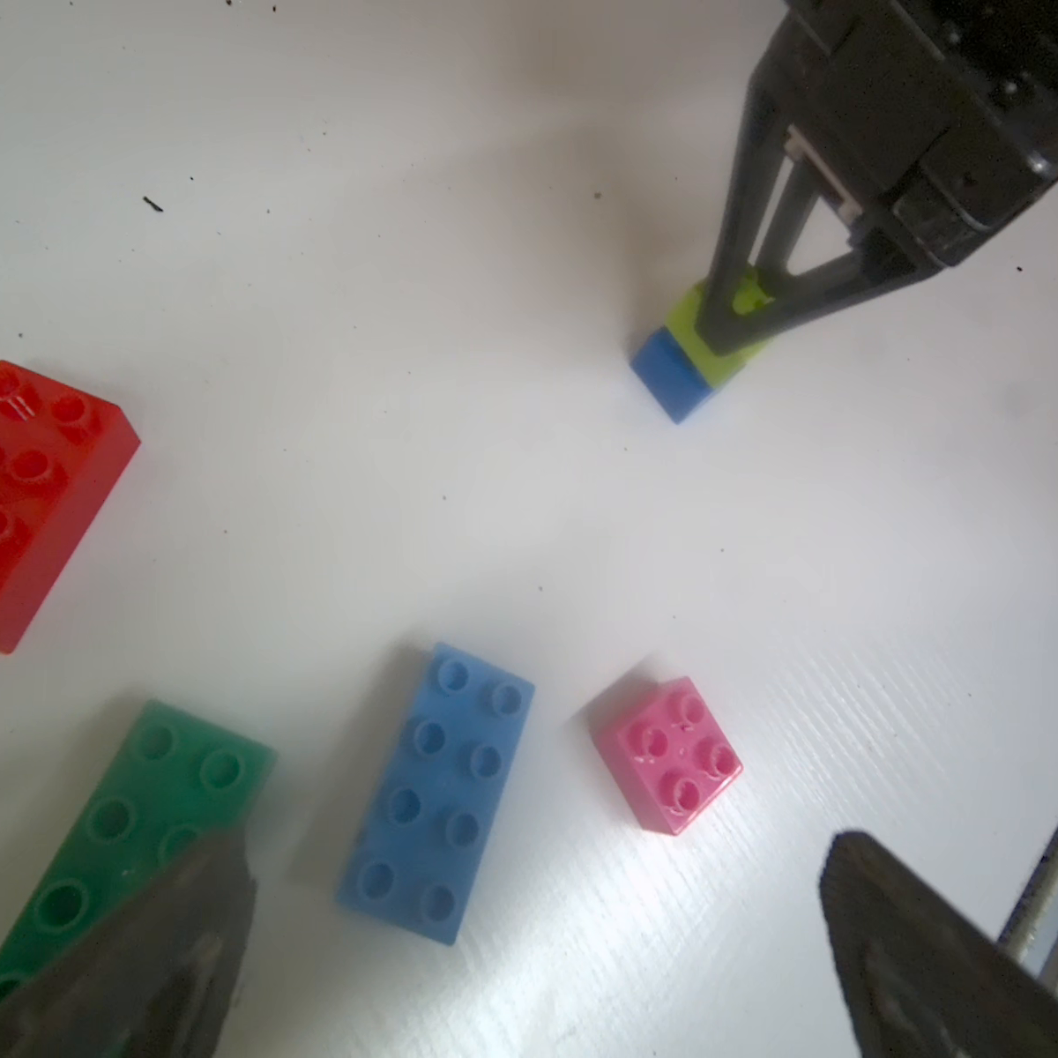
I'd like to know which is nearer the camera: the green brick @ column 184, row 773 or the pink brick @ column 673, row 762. The nearer one is the green brick.
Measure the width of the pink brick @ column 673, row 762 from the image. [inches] roughly 1.4 in
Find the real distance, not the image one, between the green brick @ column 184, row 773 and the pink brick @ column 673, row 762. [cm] It comes to 12.9 cm.
